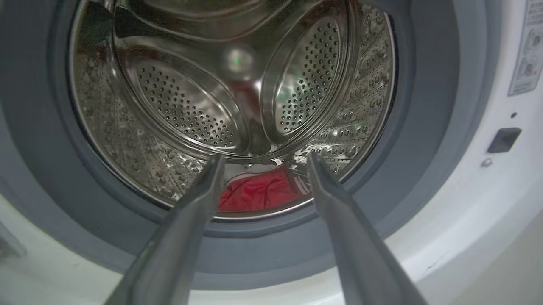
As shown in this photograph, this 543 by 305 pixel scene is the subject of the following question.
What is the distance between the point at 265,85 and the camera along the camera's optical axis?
0.501 m

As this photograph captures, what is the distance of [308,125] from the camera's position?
1.880 ft

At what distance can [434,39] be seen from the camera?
0.139m

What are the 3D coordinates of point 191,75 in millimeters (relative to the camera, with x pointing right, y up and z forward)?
(-173, 159, 464)

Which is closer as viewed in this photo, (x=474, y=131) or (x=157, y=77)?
(x=474, y=131)

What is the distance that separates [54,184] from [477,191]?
0.360 metres

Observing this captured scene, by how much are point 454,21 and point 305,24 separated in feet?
1.285

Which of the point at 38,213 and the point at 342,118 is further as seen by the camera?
the point at 342,118

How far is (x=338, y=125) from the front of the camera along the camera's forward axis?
19.90 inches

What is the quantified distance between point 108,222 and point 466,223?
349 mm

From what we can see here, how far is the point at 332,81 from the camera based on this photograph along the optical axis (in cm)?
53.3

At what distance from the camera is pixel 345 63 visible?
516 millimetres

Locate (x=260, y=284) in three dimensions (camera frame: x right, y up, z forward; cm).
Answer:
(-1.0, -15.3, 23.2)

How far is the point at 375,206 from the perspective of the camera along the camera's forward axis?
0.214 m

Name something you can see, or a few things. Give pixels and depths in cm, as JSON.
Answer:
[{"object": "grey gasket", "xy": [424, 109], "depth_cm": 17.1}]

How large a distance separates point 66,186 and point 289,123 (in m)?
0.473

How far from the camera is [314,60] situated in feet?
1.641

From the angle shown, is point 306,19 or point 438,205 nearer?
point 438,205
